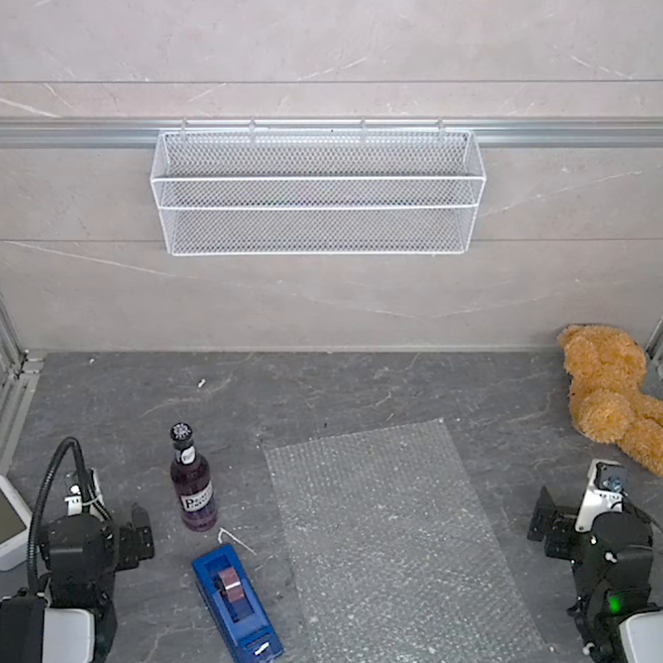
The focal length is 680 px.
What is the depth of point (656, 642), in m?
0.643
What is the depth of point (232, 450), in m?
1.100
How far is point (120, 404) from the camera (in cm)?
116.5
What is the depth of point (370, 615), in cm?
91.3
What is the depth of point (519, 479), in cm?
106.9
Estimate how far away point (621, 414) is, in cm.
95.0
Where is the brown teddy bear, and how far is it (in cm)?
(612, 409), 94.9 cm
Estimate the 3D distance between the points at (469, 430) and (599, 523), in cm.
39.5
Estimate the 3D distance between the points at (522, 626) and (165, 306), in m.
0.770
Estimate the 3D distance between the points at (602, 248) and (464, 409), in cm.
34.0
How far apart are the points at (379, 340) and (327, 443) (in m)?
0.259
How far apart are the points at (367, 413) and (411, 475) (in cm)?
14.0
